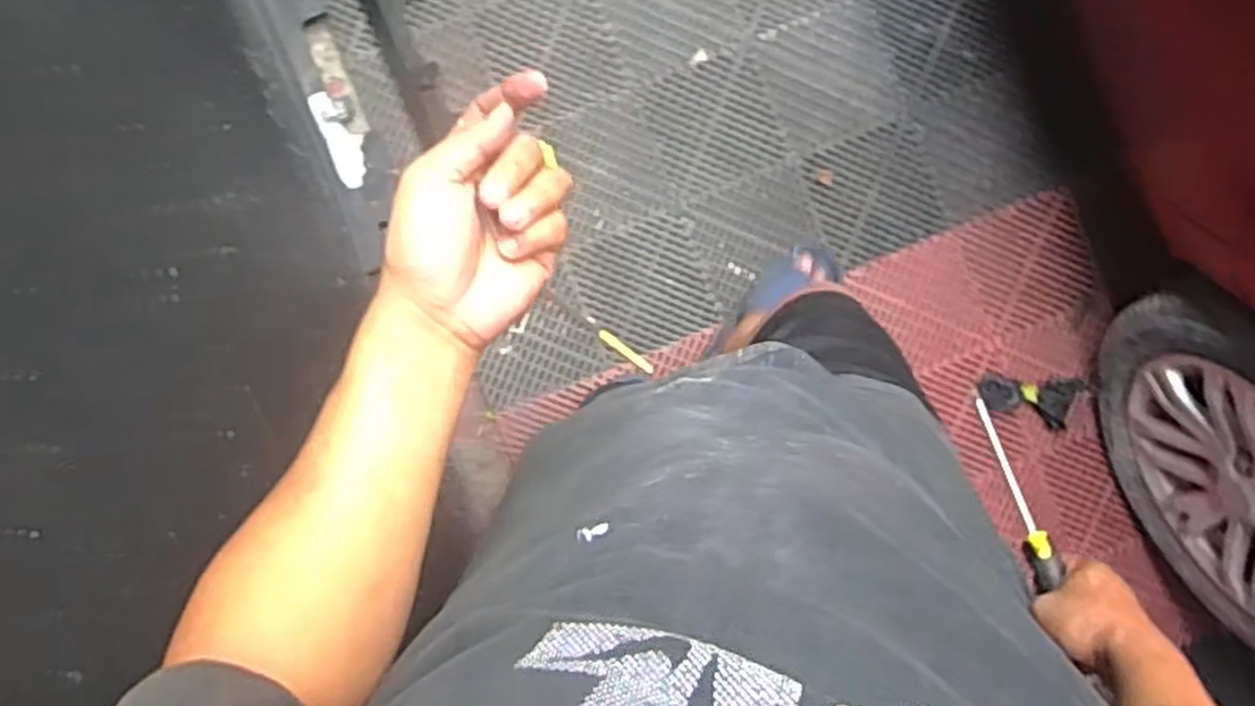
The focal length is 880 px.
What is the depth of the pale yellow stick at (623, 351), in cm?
144.5
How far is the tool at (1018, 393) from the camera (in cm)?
146.1
